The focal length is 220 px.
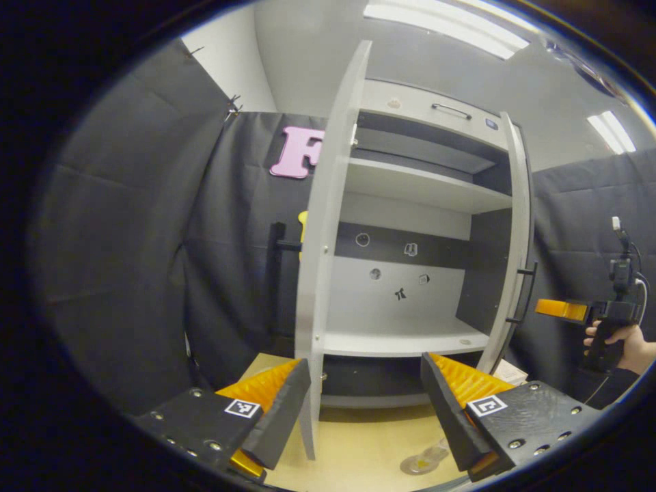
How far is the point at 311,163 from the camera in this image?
0.96m

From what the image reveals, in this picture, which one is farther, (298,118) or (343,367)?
(298,118)

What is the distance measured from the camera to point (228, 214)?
886 mm

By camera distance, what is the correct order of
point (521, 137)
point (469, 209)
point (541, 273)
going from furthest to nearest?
1. point (541, 273)
2. point (469, 209)
3. point (521, 137)

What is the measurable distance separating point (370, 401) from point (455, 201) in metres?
0.71

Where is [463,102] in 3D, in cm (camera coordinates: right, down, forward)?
(36.4, -48.0, 40.6)

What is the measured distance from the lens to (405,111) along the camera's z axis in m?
0.42

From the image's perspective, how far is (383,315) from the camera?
690 mm

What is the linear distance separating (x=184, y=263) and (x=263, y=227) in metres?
0.41

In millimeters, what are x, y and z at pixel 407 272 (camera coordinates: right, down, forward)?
(264, 101, 690)

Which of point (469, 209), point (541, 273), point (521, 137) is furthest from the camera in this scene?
point (541, 273)

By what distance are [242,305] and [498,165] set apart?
115.4cm

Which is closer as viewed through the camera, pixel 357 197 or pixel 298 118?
pixel 357 197

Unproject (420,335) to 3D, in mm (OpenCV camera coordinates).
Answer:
(249, 287, 521)

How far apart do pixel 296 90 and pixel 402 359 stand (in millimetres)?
2784

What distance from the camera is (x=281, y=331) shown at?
888mm

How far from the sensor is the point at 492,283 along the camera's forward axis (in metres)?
0.51

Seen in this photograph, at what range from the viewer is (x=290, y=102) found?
2069 mm

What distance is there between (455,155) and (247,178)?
85.2 centimetres

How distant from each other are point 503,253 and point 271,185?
37.05 inches

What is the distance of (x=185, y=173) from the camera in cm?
75.4

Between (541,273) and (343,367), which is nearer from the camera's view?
(343,367)

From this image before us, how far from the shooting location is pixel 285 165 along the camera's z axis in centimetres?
94.6
